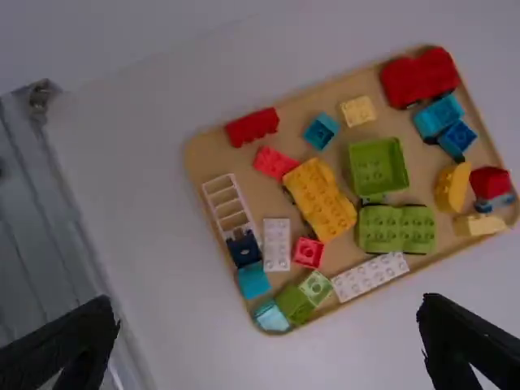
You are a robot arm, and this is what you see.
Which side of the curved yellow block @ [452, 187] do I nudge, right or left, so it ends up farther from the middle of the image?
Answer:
left
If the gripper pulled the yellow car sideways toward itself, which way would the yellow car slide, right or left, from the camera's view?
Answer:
left
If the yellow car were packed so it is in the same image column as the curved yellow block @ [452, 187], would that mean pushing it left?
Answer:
no
